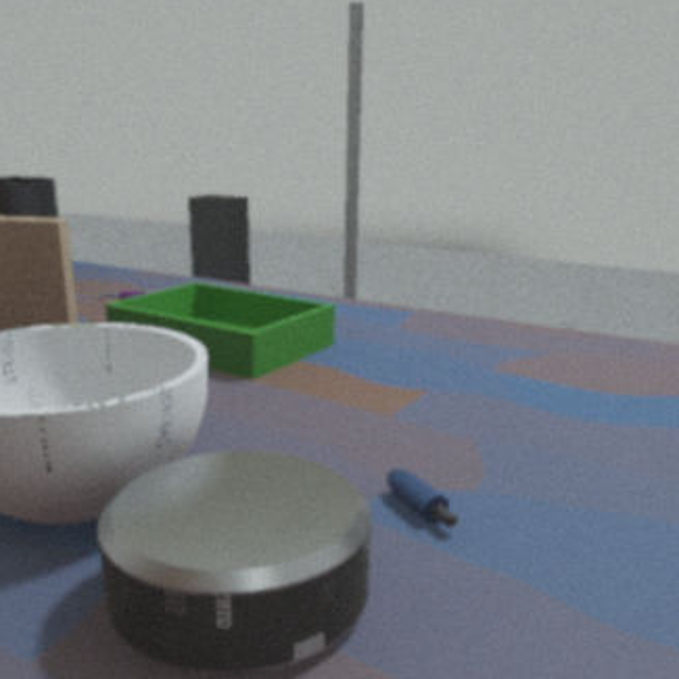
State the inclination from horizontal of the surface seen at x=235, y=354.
90°.

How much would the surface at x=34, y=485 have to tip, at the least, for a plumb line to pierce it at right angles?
68°.

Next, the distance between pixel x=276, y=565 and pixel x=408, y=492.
10.7 cm.

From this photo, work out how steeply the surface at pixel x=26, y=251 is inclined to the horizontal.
90°.

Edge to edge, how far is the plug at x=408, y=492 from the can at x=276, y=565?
3.8 cm.

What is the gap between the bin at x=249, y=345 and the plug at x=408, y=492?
15.7 cm.

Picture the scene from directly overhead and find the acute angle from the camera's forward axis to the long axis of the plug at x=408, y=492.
28°.

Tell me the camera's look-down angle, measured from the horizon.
16°.

